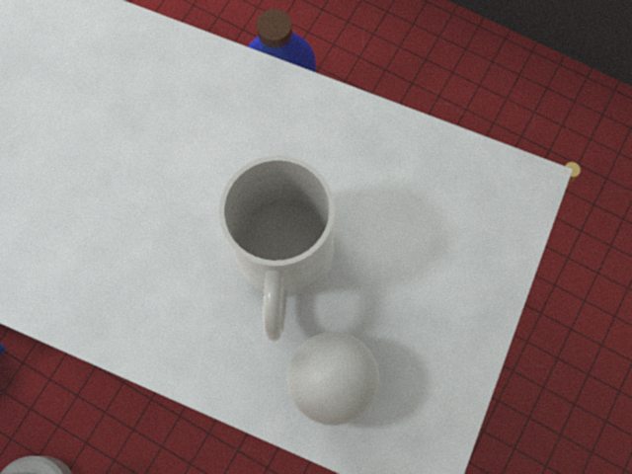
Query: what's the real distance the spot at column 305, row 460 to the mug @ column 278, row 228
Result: 33.0 centimetres
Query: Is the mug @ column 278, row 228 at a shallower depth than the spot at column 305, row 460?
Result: yes
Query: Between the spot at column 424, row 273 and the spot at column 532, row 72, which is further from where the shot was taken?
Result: the spot at column 532, row 72
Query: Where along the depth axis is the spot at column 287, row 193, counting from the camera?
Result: 50.3 centimetres
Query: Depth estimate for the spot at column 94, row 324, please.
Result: 51.2 centimetres
